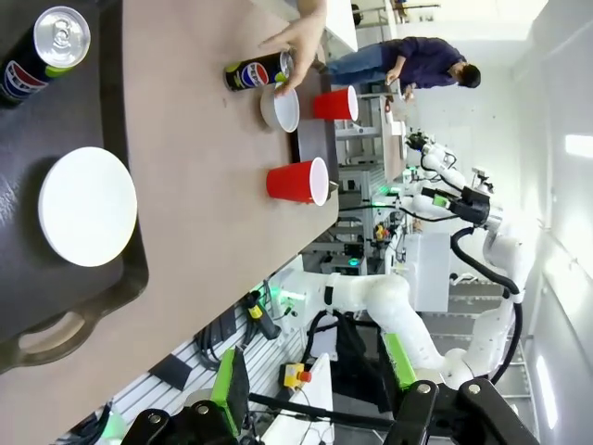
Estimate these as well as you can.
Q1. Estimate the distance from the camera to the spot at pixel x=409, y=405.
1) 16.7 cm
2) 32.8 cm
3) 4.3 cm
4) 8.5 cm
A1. 4

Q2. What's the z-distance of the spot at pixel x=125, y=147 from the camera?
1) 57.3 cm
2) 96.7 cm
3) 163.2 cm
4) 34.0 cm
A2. 4

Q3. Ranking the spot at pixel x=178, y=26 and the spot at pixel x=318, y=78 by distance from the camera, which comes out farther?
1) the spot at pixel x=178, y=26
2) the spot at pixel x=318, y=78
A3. 2

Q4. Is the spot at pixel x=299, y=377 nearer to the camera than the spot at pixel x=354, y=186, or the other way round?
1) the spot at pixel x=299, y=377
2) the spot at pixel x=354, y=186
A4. 1

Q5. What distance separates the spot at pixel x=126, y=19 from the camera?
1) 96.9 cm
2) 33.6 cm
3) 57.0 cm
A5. 2

